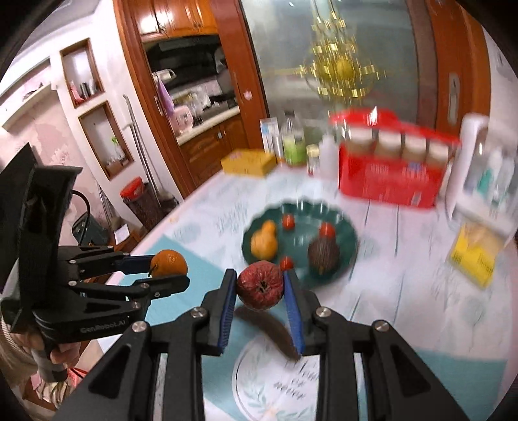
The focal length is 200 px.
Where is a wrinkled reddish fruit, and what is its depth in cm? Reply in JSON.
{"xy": [259, 288], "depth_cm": 11.4}
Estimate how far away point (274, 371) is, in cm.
24.3
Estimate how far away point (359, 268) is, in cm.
33.9
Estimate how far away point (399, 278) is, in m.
0.299
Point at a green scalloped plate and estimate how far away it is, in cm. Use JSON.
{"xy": [310, 215], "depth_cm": 45.6}
